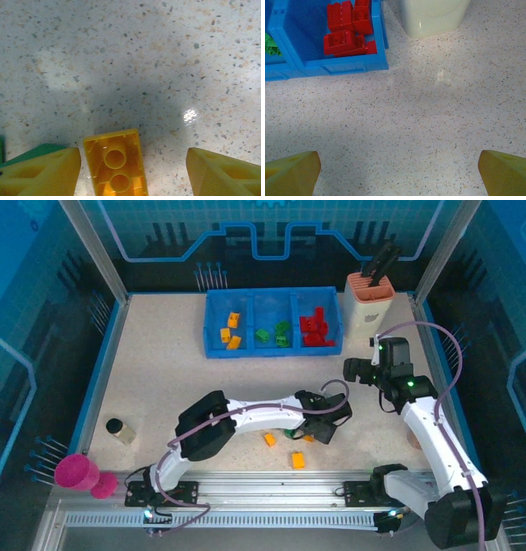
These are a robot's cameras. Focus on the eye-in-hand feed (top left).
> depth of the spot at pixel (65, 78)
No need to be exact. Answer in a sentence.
From where the picture was taken, the spot at pixel (65, 78) is about 4 inches away.
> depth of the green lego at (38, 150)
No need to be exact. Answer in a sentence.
From where the picture was taken, the green lego at (38, 150) is about 4 inches away.
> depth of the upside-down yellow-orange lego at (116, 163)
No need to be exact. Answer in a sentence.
From where the picture was taken, the upside-down yellow-orange lego at (116, 163) is about 4 inches away.
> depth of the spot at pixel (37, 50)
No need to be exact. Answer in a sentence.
From where the picture was taken, the spot at pixel (37, 50) is about 4 inches away.
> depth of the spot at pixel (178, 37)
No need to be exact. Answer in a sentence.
From where the picture was taken, the spot at pixel (178, 37) is about 4 inches away.
